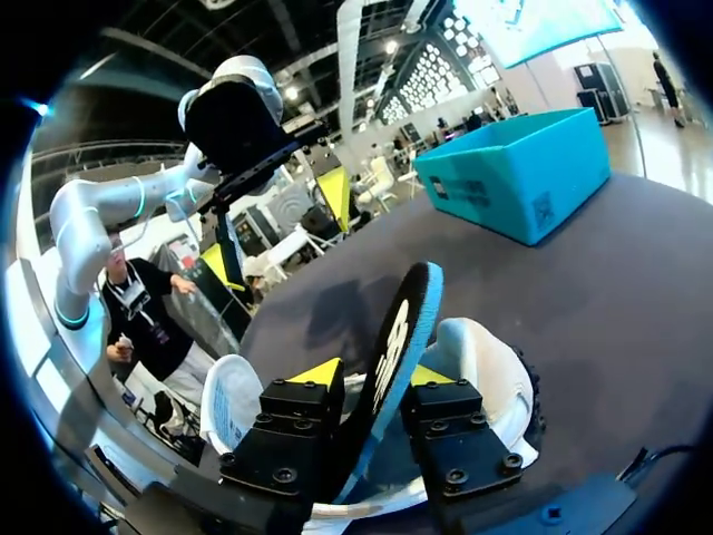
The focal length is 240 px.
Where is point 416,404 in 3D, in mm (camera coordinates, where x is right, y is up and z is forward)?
(16, -47, 74)

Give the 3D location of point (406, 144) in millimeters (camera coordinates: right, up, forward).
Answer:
(1005, 3852, 6163)

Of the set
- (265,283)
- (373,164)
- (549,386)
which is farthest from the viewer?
(265,283)

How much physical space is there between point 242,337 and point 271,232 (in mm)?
2830

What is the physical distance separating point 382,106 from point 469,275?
762.1 cm

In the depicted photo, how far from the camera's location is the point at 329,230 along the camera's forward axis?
102.27 inches

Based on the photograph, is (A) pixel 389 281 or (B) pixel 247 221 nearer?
(A) pixel 389 281

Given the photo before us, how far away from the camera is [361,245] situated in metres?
0.67

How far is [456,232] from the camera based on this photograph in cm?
42.8

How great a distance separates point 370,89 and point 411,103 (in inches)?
53.31

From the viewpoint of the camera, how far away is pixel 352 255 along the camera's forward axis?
644 millimetres

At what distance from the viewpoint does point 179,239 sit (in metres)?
2.21

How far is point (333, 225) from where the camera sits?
8.535ft

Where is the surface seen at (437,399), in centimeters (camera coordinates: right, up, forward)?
(2.3, -4.4, 7.1)

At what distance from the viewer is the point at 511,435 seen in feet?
0.24

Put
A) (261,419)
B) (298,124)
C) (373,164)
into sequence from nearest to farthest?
1. (261,419)
2. (298,124)
3. (373,164)

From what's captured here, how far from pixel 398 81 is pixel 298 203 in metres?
5.85

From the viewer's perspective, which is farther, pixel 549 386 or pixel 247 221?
pixel 247 221

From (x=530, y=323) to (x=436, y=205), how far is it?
1.438 feet

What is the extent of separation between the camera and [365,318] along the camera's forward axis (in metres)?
0.36

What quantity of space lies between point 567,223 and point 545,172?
90 mm

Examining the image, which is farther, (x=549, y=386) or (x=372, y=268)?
(x=372, y=268)

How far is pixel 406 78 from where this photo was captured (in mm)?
5269
